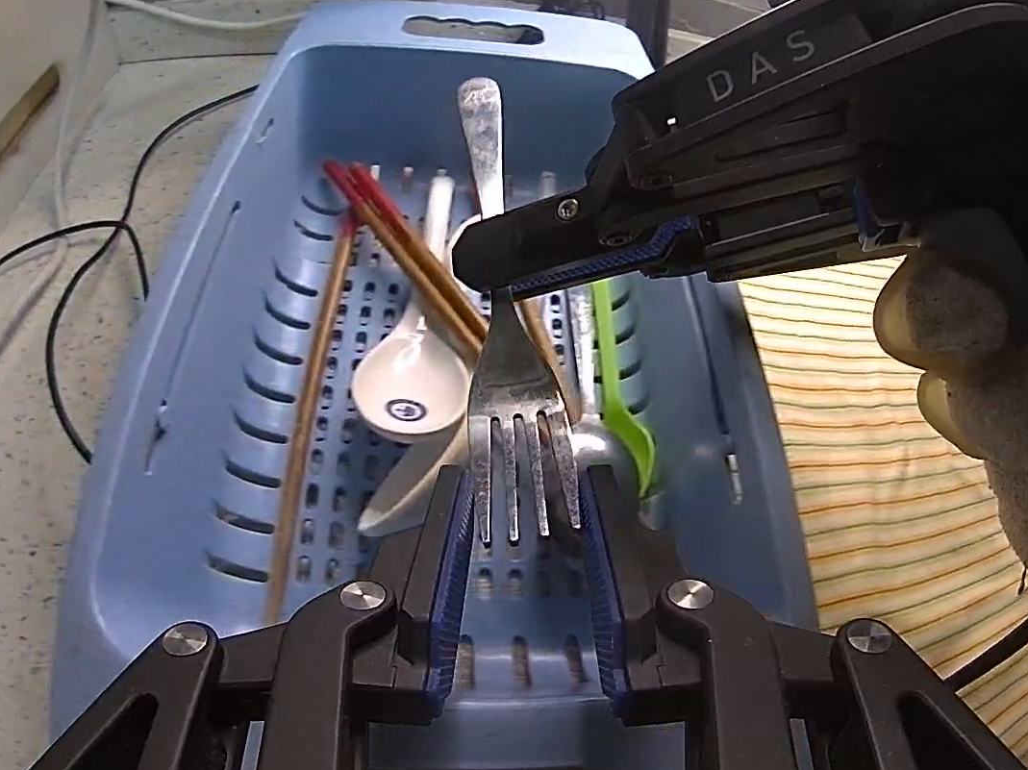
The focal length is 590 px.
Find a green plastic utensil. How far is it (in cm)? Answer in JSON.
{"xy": [624, 417], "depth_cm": 22.3}
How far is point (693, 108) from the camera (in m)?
0.095
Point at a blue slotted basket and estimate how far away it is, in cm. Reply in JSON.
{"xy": [181, 490], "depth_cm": 14.7}
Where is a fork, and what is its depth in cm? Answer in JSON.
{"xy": [513, 395], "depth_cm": 14.8}
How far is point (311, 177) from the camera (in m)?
0.276
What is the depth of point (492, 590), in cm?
18.6
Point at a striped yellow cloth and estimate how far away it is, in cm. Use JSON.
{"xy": [902, 534], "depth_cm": 19.3}
